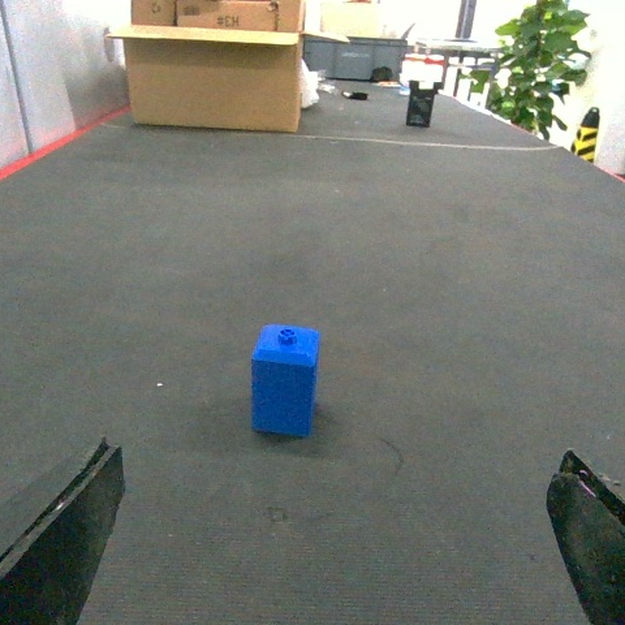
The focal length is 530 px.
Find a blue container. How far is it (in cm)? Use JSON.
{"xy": [284, 357], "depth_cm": 36.9}
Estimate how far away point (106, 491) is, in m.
0.09
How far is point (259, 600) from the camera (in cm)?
28.9
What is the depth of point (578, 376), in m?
0.49
